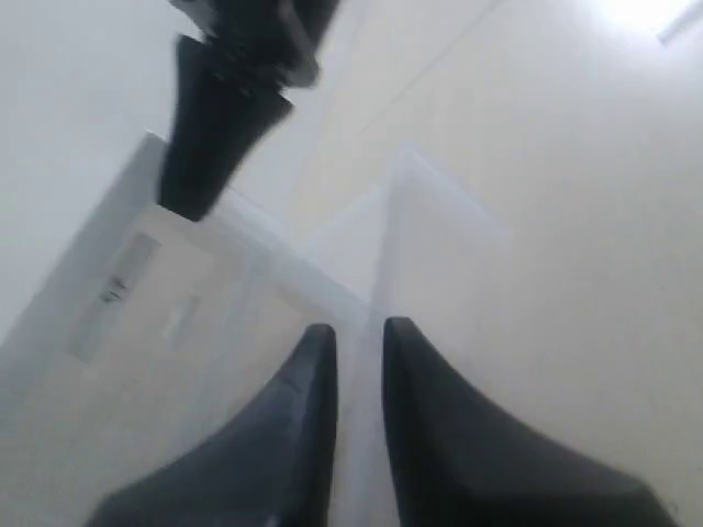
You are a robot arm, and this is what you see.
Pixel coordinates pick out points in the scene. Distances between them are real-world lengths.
- d(pixel (631, 444), pixel (17, 111)): 26 in
- depth of pixel (74, 18): 28 in
- camera depth of pixel (15, 262): 21 in
- pixel (633, 158)/pixel (591, 92) farther from lens: pixel (591, 92)
- d(pixel (591, 92), pixel (15, 262)): 22 in
- sensor-to-pixel (631, 444) distance: 9 in
- pixel (17, 111) behind pixel (45, 464) (depth): 15 in
- pixel (633, 158)–pixel (45, 464) distance: 14 in
